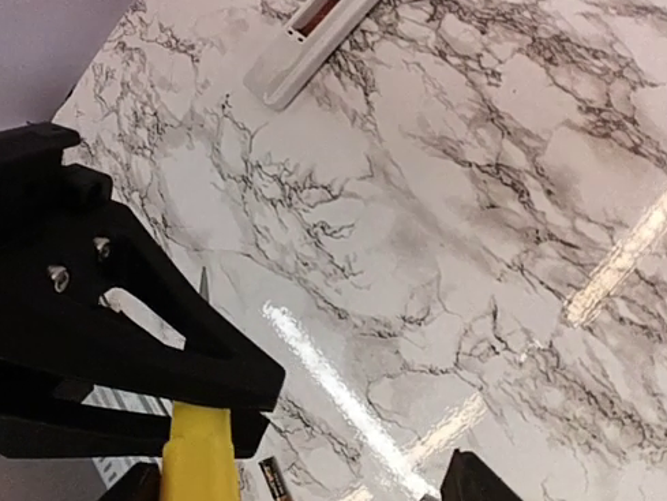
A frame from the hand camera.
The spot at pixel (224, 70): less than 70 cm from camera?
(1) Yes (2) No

(1)

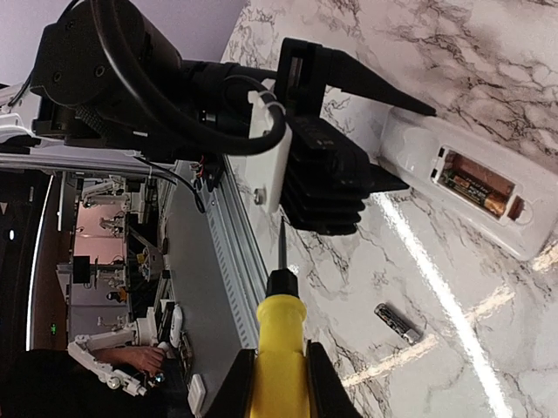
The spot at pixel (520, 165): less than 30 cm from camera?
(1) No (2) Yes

(2)

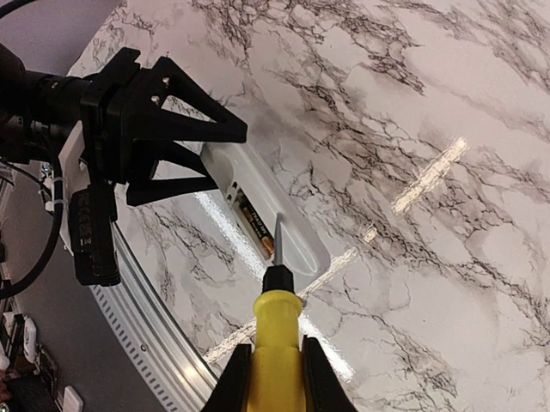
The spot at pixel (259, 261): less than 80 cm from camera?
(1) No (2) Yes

(2)

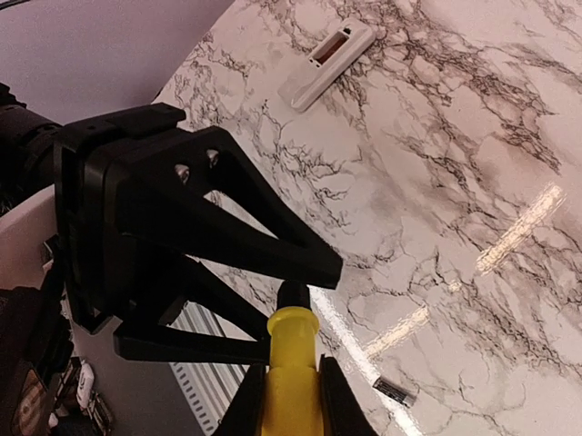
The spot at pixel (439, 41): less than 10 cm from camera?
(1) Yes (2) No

(2)

